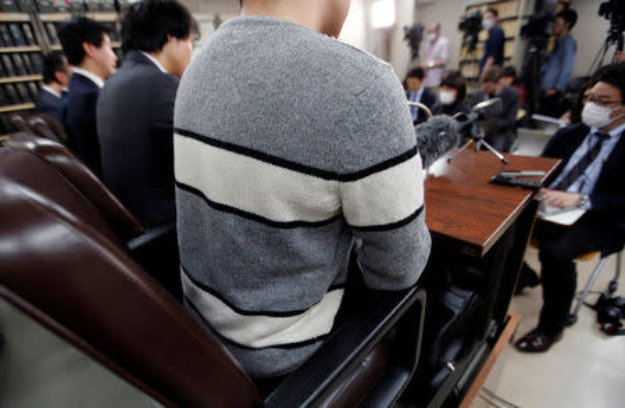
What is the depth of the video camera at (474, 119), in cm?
105.3
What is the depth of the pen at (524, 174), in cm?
101.0
